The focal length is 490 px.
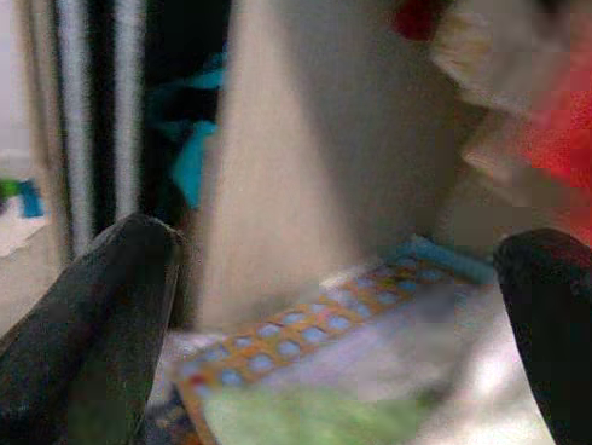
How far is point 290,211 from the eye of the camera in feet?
1.970

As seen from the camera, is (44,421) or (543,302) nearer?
(44,421)

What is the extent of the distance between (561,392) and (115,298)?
0.071 meters

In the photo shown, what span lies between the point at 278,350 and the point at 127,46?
389mm

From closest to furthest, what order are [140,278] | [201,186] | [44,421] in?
[44,421], [140,278], [201,186]

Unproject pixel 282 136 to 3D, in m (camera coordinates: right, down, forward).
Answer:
(-0.015, -0.093, 0.527)

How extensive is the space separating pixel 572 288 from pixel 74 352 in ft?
0.236

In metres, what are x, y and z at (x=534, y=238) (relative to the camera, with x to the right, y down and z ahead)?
(0.046, 0.003, 0.093)

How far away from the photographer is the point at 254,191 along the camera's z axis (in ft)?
1.836

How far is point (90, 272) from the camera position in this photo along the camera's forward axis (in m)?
0.072

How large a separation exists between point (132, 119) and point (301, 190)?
26.3cm

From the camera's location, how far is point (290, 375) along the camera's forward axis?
550 millimetres

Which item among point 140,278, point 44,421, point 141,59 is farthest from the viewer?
point 141,59

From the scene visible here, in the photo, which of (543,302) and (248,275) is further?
(248,275)

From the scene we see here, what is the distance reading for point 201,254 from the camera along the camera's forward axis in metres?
0.588

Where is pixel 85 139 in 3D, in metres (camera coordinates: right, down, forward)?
(-0.159, -0.063, 0.370)

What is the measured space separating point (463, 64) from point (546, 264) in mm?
365

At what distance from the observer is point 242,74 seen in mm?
465

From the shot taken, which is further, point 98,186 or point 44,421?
point 98,186

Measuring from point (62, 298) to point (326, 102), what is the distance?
47.8 centimetres

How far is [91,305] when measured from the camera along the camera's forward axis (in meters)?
0.066

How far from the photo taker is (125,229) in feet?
0.286

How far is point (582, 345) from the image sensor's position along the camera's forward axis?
0.073 metres
